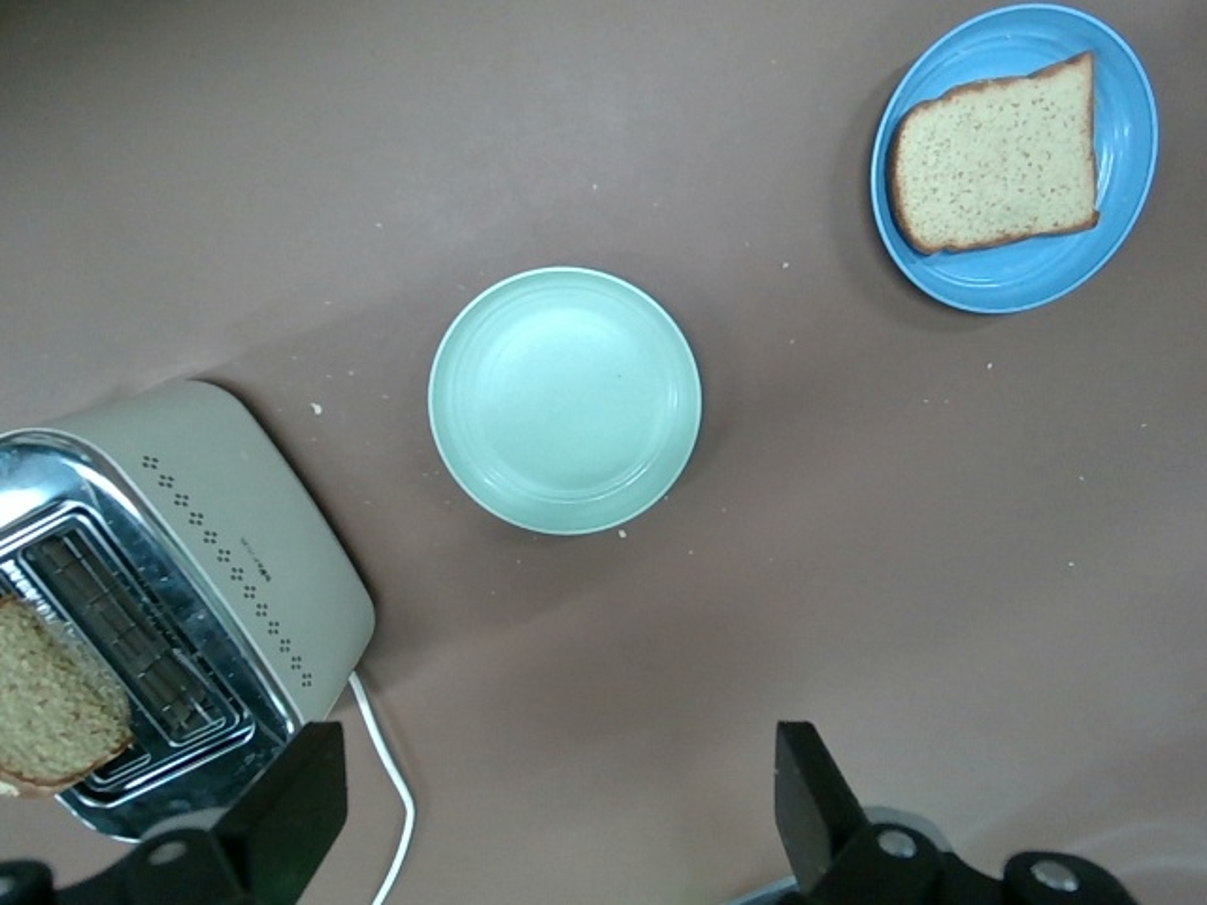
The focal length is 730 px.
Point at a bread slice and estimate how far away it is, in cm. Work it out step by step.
Pixel: (991, 159)
Edge pixels: (889, 177), (1093, 139)
Span in pixels = sqrt((1093 - 889)**2 + (177 - 139)**2) = 208 px
Actual span ~ 14.0 cm
Depth = focal length * actual span / span in pixels = 730 * 14.0 / 208 = 49.1 cm
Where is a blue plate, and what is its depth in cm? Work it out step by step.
Pixel: (1015, 38)
Edge pixels: (872, 159), (1155, 159)
Span in pixels = 1155 - 872 = 283 px
Actual span ~ 20.0 cm
Depth = focal length * actual span / span in pixels = 730 * 20.0 / 283 = 51.6 cm
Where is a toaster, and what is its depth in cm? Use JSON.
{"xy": [161, 532], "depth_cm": 39.2}
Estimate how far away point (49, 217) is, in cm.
50.9
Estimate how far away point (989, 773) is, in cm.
66.2
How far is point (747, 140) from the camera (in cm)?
51.0
